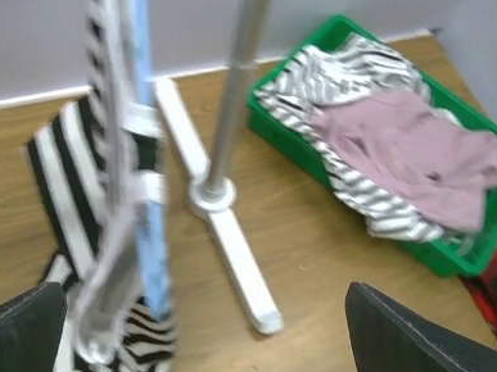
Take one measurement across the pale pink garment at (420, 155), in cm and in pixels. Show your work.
True size ≈ 24.0 cm
Opposite edges: (327, 107), (486, 189)
Size in the image = √((486 − 327)² + (189 − 107)²) = 179 px
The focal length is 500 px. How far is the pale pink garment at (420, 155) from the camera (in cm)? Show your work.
Distance from the camera = focal length × true size / size in the image = 500 × 24.0 / 179 = 67.0 cm
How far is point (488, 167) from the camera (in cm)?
68.1
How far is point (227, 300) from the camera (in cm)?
59.8
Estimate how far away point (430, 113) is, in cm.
72.6
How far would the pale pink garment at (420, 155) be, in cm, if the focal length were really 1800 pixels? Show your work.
Distance from the camera = focal length × true size / size in the image = 1800 × 24.0 / 179 = 241.3 cm
